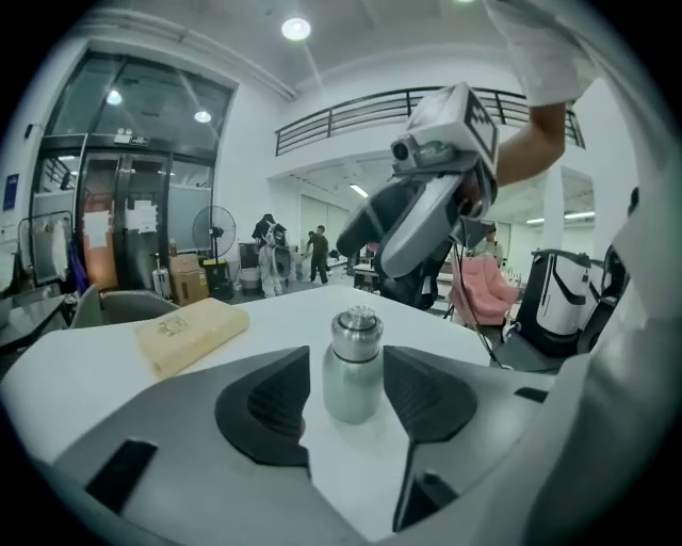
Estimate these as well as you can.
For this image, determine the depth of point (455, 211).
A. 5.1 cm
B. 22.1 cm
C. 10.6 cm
C.
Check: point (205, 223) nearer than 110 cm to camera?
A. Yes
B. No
B.
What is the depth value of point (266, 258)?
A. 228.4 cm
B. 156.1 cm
A.
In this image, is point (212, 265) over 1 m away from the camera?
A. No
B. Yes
B.
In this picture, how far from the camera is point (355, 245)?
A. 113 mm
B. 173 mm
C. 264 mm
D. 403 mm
B.
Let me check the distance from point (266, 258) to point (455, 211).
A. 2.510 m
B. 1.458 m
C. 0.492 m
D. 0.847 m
A.
